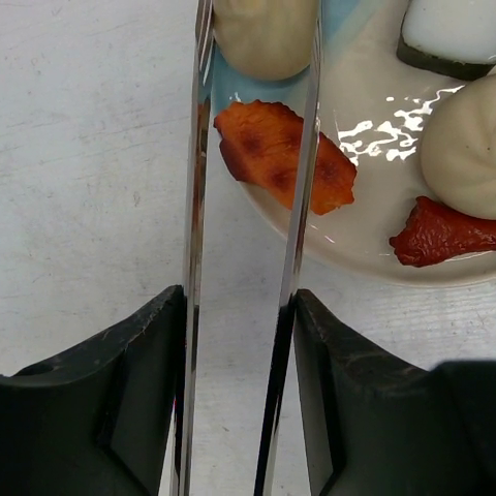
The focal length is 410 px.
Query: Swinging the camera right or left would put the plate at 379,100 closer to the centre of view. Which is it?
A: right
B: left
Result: A
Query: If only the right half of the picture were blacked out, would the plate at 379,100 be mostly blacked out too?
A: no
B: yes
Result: B
